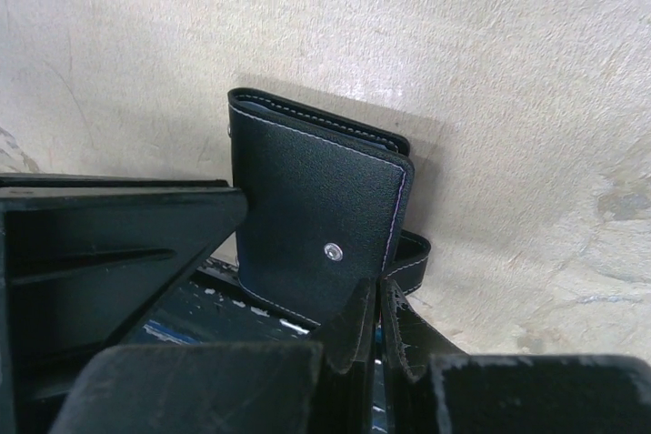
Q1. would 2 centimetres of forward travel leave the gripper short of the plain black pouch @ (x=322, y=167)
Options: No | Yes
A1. Yes

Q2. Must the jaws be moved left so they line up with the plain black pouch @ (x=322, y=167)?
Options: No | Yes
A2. Yes

